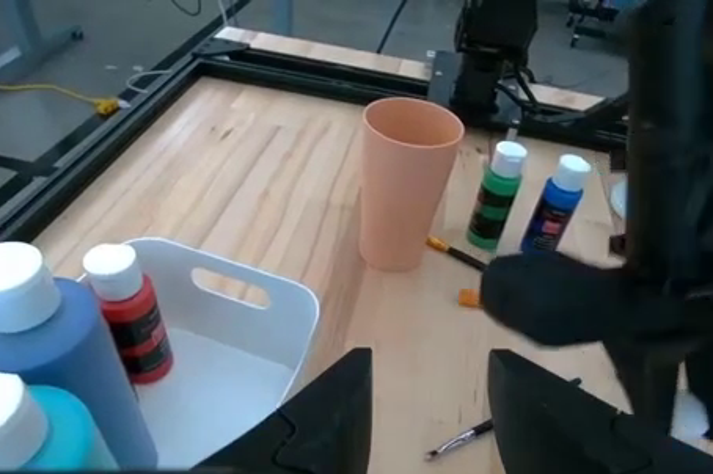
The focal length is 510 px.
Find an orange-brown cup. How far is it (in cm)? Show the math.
Location: (412, 131)
Endpoints: (408, 268), (414, 99)
Size in the image = sqrt((414 - 408)**2 + (268 - 99)**2) = 169 px
Actual size ~ 14.1 cm
Depth = focal length * actual size / size in the image = 510 * 14.1 / 169 = 42.6 cm
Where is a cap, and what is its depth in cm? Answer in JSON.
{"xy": [8, 289], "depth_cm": 18.2}
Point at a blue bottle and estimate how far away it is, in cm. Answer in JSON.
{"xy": [32, 335], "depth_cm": 19.3}
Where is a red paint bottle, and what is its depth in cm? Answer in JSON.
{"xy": [120, 281], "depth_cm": 26.2}
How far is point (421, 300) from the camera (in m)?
0.43
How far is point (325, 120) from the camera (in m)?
0.63
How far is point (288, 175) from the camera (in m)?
0.54
